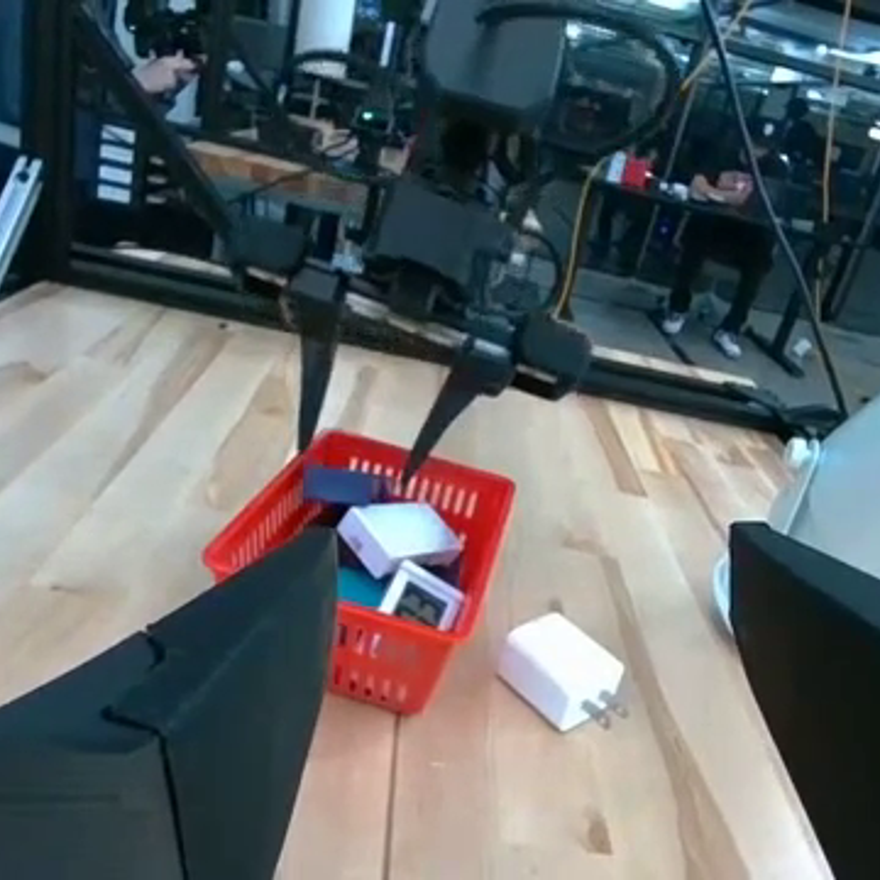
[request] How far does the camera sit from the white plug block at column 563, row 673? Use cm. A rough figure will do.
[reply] approx. 35 centimeters
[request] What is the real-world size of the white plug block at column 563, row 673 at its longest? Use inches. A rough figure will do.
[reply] approx. 2 inches
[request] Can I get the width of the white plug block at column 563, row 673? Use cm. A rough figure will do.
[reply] approx. 4 centimeters
